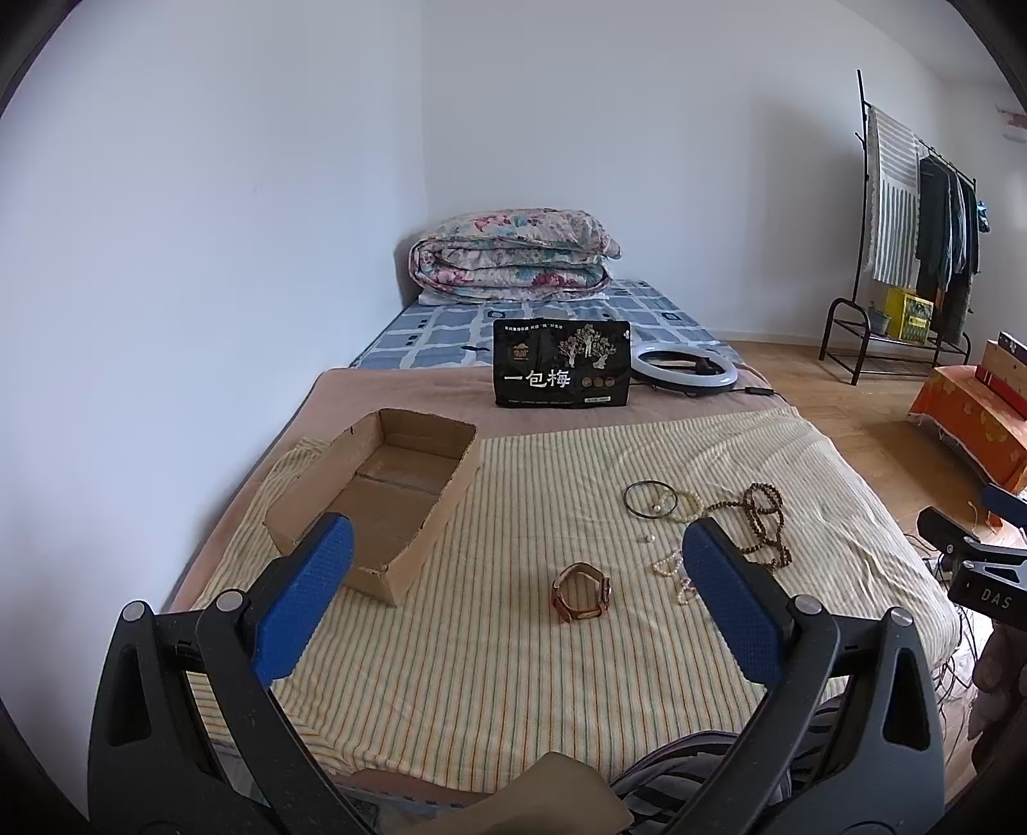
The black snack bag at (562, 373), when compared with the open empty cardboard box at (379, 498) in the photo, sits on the right.
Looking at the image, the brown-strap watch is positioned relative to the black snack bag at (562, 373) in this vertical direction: down.
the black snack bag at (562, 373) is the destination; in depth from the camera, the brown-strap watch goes farther
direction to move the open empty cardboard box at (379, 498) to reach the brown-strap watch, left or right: right
